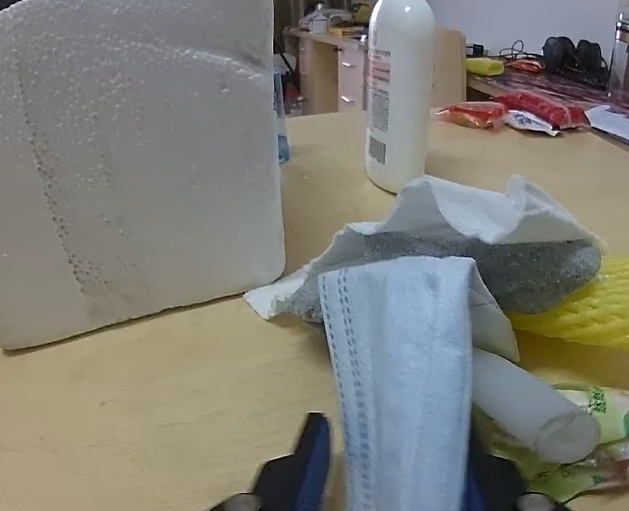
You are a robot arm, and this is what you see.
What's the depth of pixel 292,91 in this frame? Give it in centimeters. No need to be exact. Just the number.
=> 283
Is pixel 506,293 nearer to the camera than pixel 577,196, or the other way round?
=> pixel 506,293
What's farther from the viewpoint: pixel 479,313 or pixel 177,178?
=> pixel 177,178
